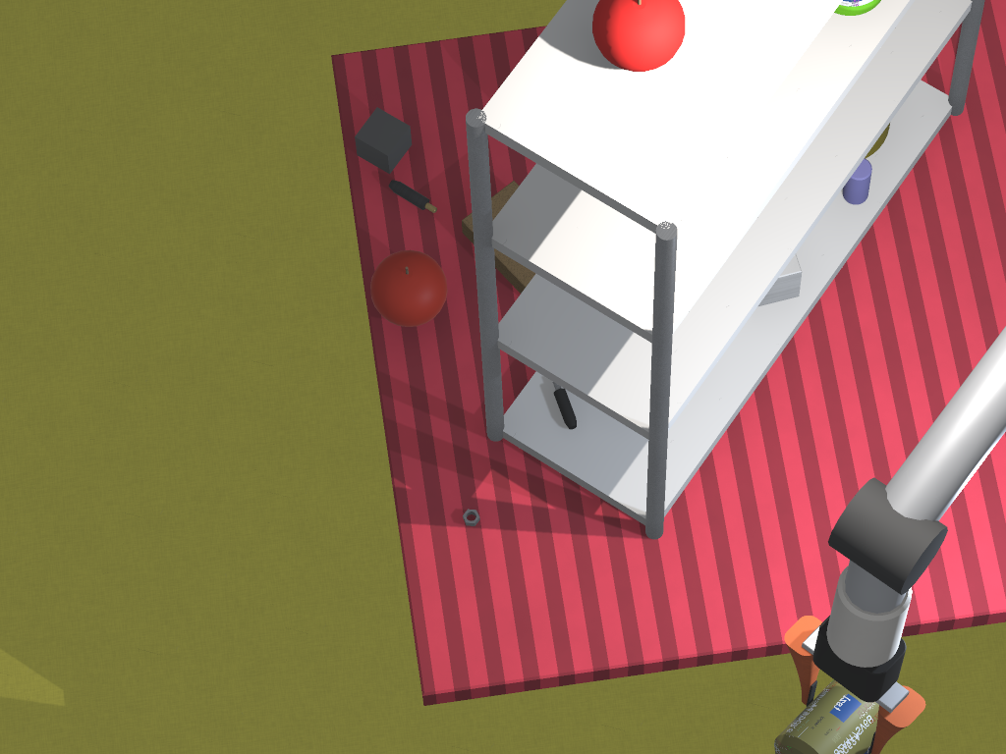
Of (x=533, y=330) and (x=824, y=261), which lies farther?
(x=824, y=261)

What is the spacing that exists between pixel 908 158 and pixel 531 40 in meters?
0.36

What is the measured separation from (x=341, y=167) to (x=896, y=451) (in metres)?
1.16

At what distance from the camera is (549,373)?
9.766ft

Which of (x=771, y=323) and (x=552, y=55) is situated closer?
(x=552, y=55)

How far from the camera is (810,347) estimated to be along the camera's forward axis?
3.20 meters

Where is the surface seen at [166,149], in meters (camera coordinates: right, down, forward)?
(-0.387, -0.262, 4.158)

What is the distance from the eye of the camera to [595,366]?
9.760ft

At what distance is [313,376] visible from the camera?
403.6 centimetres

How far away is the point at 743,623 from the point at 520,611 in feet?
0.63

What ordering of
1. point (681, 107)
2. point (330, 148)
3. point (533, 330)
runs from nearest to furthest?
1. point (681, 107)
2. point (533, 330)
3. point (330, 148)

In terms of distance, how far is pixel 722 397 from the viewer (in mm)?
3168

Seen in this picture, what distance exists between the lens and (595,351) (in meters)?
2.98

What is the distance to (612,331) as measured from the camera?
9.802ft

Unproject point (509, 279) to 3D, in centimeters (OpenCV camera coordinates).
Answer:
(0.6, -8.7, 322.9)

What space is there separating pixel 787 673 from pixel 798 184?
970 mm

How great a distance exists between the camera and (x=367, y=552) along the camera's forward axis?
3.95 metres
